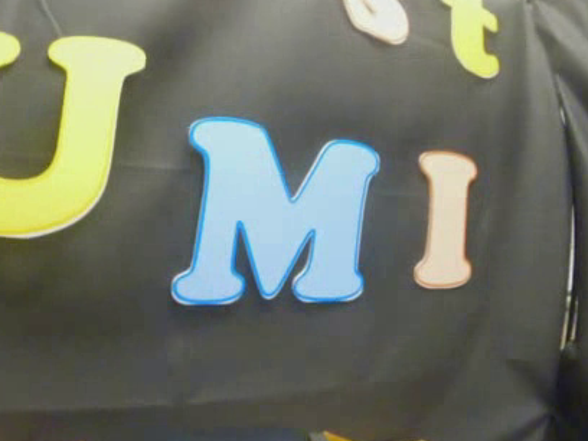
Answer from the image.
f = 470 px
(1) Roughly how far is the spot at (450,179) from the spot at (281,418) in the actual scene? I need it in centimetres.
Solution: 62.3
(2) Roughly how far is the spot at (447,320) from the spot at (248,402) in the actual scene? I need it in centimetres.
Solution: 47.4
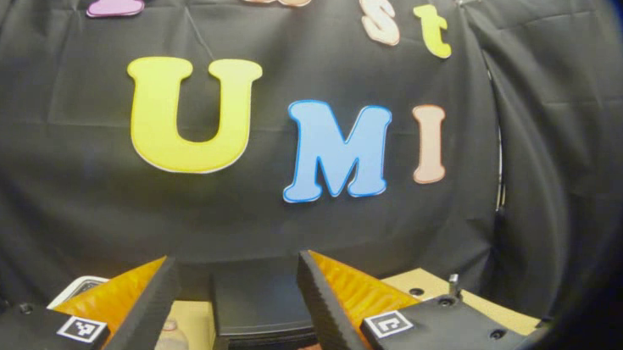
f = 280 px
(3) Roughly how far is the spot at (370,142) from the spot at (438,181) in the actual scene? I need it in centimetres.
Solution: 37.9
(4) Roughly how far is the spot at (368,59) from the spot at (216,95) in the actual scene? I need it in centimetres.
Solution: 50.6
